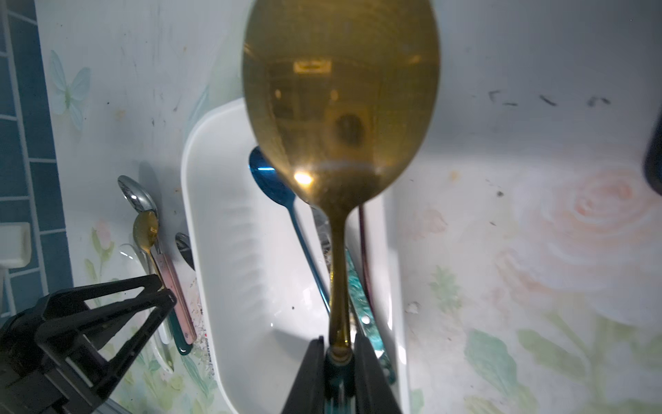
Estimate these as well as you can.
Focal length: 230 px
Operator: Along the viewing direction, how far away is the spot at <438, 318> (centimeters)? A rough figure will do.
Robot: Somewhere near 19 centimeters.
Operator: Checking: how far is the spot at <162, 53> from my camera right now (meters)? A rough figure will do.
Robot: Around 0.27 meters.
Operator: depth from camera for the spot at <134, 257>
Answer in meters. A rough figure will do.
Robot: Estimated at 0.33 meters.
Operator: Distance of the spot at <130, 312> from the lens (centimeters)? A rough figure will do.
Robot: 18 centimeters from the camera.
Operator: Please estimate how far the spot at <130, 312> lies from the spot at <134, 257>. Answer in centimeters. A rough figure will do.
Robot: ~19 centimeters
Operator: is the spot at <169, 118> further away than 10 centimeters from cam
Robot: yes
